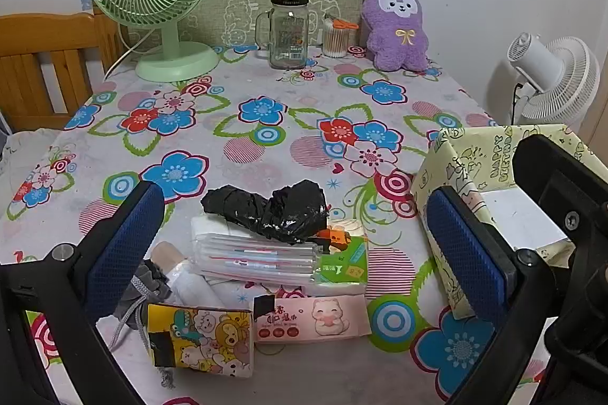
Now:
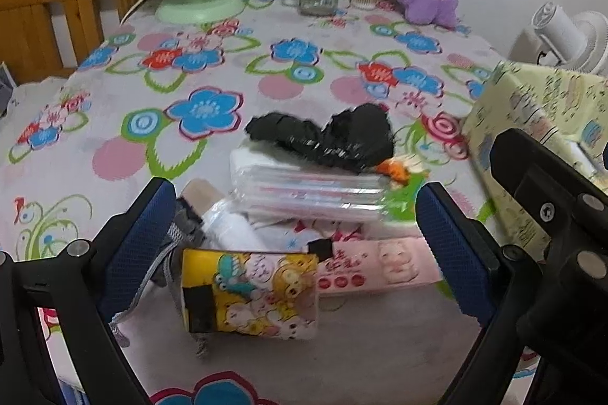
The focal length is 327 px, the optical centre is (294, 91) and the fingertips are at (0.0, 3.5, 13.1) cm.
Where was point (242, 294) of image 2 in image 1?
[192, 340]
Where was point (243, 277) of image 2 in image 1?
[193, 327]
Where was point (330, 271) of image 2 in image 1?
[270, 323]
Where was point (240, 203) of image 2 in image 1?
[195, 266]
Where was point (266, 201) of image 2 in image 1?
[214, 268]
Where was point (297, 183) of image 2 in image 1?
[241, 252]
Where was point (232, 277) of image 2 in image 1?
[185, 327]
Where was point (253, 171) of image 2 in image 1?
[207, 239]
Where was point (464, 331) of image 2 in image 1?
[391, 378]
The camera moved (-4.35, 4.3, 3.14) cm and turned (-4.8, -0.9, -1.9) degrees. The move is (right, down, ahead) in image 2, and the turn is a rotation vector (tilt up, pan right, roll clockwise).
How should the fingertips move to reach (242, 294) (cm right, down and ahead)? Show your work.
Match in image 1: (192, 340)
Lens distortion: too large to triangulate
Estimated depth ≈ 14.9 cm
Right of the camera ≈ -2.8 cm
Down from the camera ≈ 10.8 cm
From the fingertips = (right, down, depth) − fingertips = (-2.8, 10.8, 14.9) − (0.0, 3.5, 13.1) = (-2.8, 7.3, 1.8) cm
Between the fingers? no
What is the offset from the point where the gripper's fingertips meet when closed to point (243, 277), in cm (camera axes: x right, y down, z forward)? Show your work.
Match in image 1: (193, 327)
Lens distortion: too large to triangulate
Estimated depth ≈ 15.3 cm
Right of the camera ≈ -2.8 cm
Down from the camera ≈ 9.9 cm
From the fingertips = (right, down, depth) − fingertips = (-2.8, 9.9, 15.3) − (0.0, 3.5, 13.1) = (-2.8, 6.4, 2.2) cm
Between the fingers? no
